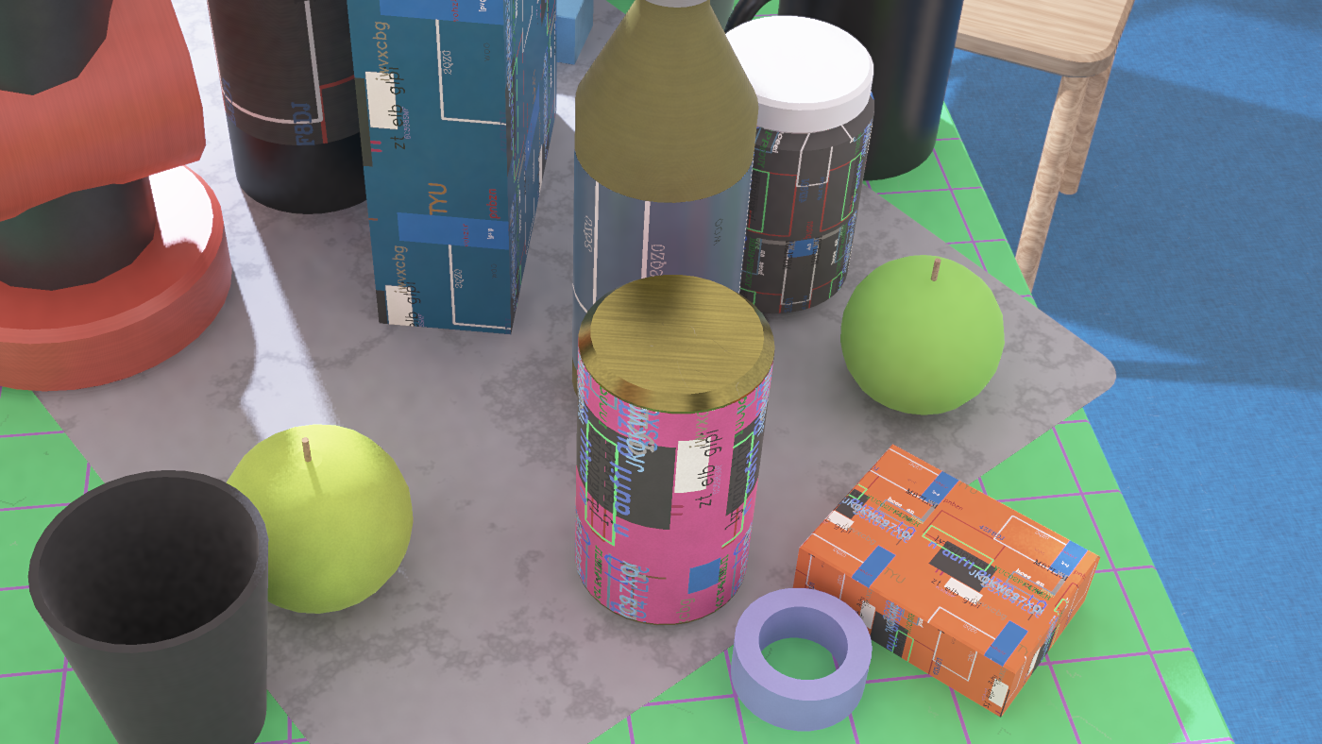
The direct distance between the cup seen at (x=158, y=589) and the box seen at (x=948, y=577) works out to 28.0 cm.
From the lens, the jar seen at (x=803, y=158) is about 68.2 cm away.
The z-distance from the camera to the spot at pixel (x=939, y=294) is 67.3 cm.
Of the spot at pixel (x=810, y=411) and the spot at pixel (x=133, y=518), the one in front from the camera's view is the spot at pixel (x=133, y=518).
Comparing the spot at pixel (x=1264, y=501) with the box seen at (x=948, y=577), the object at greater depth is the spot at pixel (x=1264, y=501).
How much farther the spot at pixel (x=45, y=261) is than the cup seen at (x=158, y=589) from the camera: 9.8 cm.
Along the camera's viewing axis, the spot at pixel (x=93, y=193) is 66.8 cm out.
The spot at pixel (x=930, y=25) has a depth from the camera of 76.7 cm.
